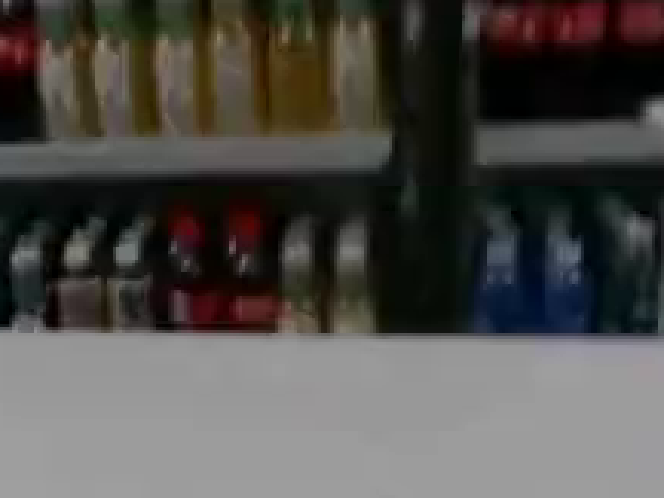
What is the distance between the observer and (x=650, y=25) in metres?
1.220

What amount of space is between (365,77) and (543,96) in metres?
0.211

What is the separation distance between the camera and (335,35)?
122.6cm

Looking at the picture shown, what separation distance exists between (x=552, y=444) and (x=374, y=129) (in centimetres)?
86.5

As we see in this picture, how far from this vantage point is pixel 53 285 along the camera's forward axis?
4.332ft

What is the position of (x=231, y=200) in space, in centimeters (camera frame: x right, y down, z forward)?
(-14.3, -6.6, 140.2)

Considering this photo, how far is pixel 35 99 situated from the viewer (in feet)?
4.178

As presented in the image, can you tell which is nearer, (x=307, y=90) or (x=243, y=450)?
(x=243, y=450)

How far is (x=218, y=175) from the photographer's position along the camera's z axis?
144.4 cm

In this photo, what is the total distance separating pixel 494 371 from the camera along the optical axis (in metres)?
0.474

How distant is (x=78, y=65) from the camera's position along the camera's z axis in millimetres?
1234

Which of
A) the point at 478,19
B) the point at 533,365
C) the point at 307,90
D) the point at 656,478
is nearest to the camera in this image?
the point at 656,478

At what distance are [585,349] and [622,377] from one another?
0.032 m

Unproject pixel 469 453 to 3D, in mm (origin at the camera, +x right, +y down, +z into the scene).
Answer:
(52, 80, 401)

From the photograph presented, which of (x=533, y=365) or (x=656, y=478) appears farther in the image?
(x=533, y=365)

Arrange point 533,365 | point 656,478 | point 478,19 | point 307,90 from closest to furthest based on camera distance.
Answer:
point 656,478, point 533,365, point 478,19, point 307,90

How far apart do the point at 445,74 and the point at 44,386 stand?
0.756m

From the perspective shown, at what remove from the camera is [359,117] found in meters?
1.241

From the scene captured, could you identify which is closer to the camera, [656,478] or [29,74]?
[656,478]

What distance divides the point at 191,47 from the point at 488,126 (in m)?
0.362

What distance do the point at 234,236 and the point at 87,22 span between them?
32.3 cm

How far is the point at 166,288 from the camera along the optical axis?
1.306 metres

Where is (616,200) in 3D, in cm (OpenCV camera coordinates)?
(36.3, -6.0, 138.3)
